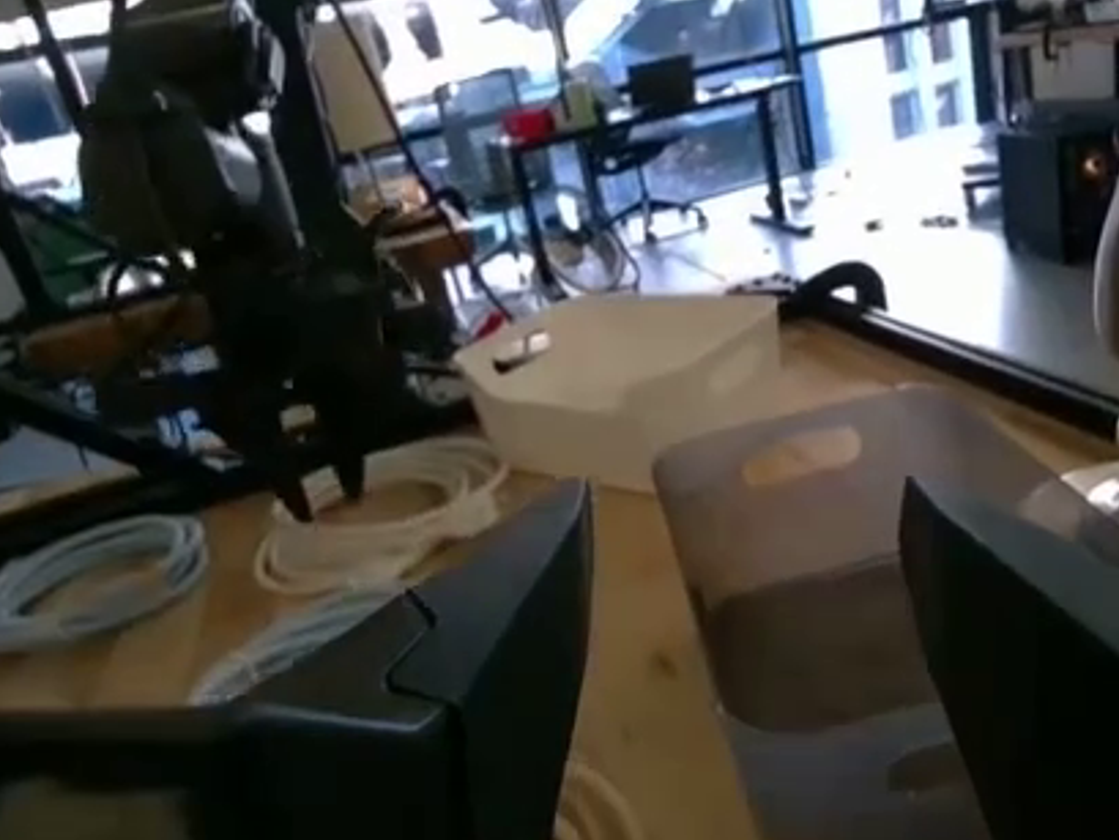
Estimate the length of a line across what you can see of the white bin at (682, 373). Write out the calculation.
Real size ~ 20.2 cm
Edge pixels: (474, 394), (775, 394)
Size in pixels = 775 - 474 = 301 px
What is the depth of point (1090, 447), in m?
0.489
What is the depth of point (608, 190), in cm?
447.5
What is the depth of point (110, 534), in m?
0.609
